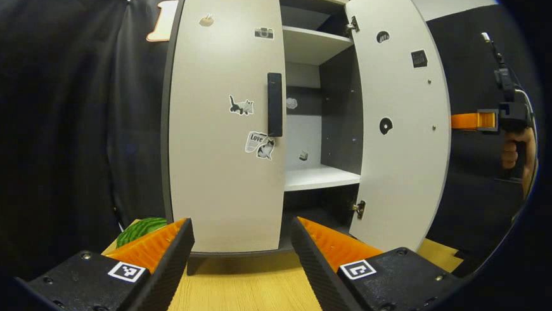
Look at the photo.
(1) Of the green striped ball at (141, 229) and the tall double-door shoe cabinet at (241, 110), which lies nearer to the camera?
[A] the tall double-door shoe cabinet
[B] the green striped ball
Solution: A
